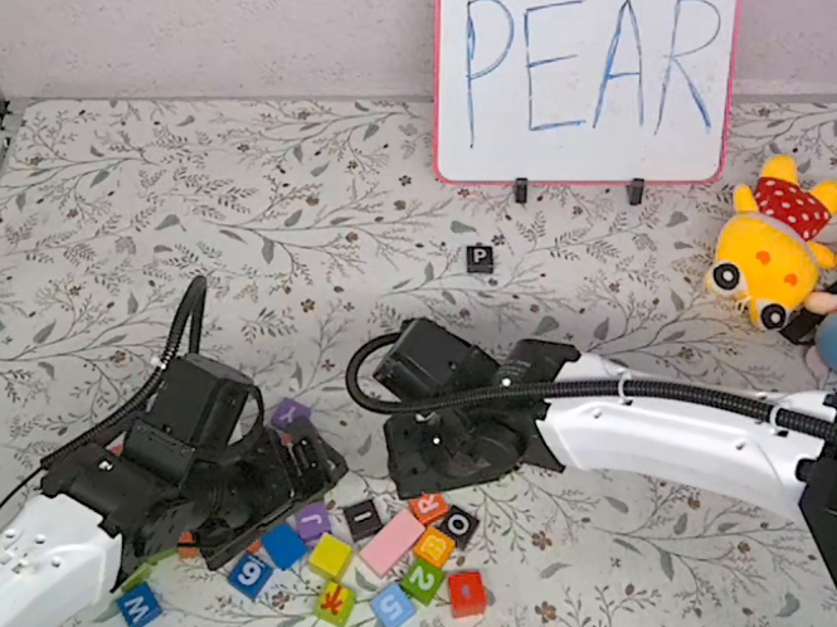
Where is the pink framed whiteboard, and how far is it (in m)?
(565, 54), 1.083 m
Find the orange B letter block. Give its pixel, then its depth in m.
(433, 545), 0.854 m
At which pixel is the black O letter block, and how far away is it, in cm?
(461, 525), 87.2 cm
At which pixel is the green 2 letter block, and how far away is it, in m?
(423, 579), 0.839 m
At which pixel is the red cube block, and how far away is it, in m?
(467, 589), 0.823 m
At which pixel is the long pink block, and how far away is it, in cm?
(403, 531), 87.5 cm
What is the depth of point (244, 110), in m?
1.235
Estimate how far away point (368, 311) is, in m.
1.042
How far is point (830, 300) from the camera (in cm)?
99.1
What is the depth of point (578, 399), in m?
0.595
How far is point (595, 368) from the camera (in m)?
0.610
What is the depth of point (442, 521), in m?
0.875
